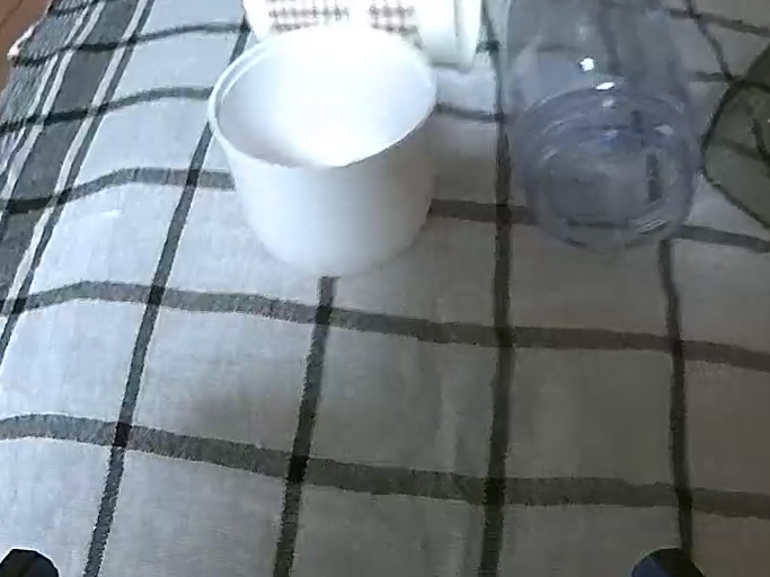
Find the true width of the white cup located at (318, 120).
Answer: 0.061m.
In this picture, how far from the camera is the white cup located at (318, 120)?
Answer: 0.214m.
